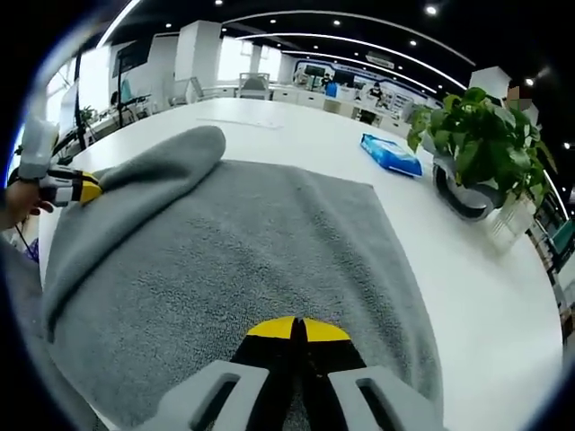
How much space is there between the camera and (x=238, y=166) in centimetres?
25.4

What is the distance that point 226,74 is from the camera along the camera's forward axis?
3507 mm

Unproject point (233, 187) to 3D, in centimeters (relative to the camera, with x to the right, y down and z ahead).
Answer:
(-7.6, -5.3, 21.6)

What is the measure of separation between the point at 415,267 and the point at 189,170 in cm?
28.3

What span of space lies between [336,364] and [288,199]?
17.6cm

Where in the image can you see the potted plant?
[481,144]

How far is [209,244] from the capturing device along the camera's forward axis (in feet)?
0.492

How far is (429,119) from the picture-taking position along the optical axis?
0.318 m

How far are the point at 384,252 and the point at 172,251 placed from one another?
199mm

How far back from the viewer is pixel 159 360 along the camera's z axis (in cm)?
7.6

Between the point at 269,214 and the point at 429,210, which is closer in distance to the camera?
the point at 269,214

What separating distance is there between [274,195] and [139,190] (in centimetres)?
16.8

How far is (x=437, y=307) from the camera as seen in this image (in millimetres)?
138

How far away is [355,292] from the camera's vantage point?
0.138 meters

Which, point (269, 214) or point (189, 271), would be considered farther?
point (269, 214)

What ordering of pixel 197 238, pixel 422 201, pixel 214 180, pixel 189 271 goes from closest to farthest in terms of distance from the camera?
pixel 189 271, pixel 197 238, pixel 214 180, pixel 422 201

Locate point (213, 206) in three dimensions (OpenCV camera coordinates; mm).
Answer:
(-87, -27, 186)

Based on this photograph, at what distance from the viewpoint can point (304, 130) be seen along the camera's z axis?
0.471 meters
